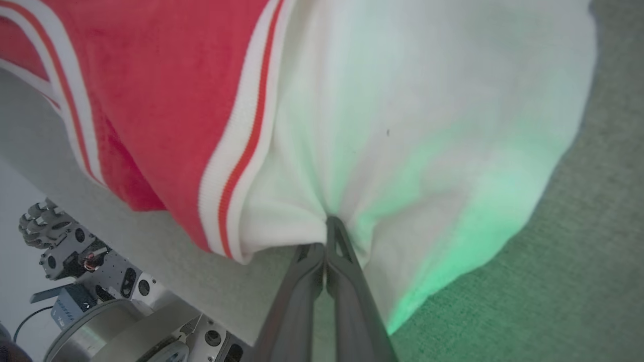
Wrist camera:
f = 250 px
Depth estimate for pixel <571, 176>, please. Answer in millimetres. 74
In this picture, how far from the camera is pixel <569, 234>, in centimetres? 7.7
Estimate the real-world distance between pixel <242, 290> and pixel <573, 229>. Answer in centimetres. 13.1
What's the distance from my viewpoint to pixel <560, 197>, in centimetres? 7.6
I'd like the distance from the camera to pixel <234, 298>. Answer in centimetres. 11.9
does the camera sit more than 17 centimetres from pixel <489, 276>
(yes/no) no
